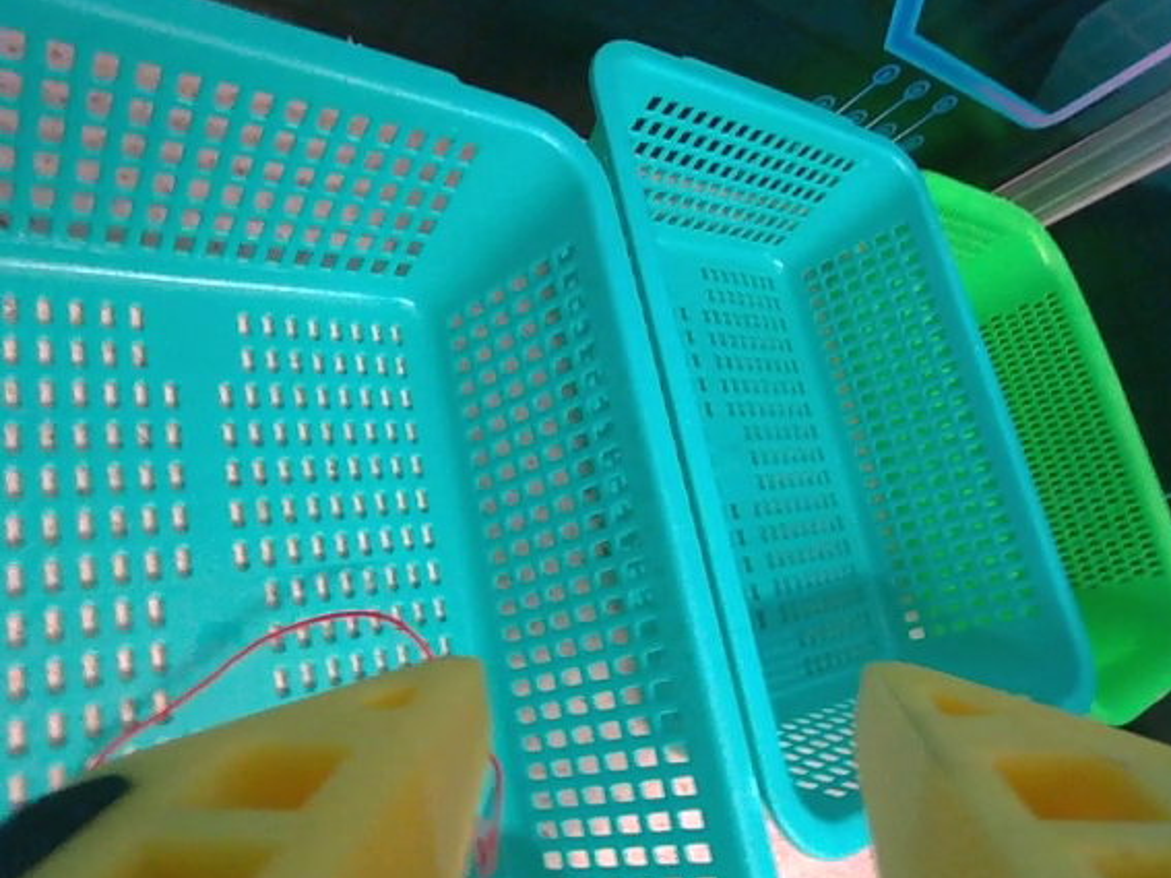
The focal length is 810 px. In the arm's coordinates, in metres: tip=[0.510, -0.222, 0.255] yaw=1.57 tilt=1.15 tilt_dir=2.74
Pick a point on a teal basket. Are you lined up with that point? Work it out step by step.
Teal basket: at (870, 511)
Spot straight below the gripper: (188, 797)
Error right in the picture ≈ 0.342 m
Error up in the picture ≈ 0.183 m
Picture right, in the arm's axes = (cos(yaw), sin(yaw)) = (cos(1.57), sin(1.57)) = (0.001, 1.000)
Picture up, in the arm's axes = (-sin(yaw), cos(yaw)) = (-1.000, 0.001)
Move = error right × picture right + error up × picture up = 0.342 × (0.001, 1.000) + 0.183 × (-1.000, 0.001) = (-0.183, 0.342) m
Target = tip + move = (0.510, -0.222) + (-0.183, 0.342) = (0.327, 0.120) m
Length of the move = √((-0.183)² + 0.342²) = 0.388 m
Lined up (within 0.02 m)? 0.388 ≥ 0.02, so no
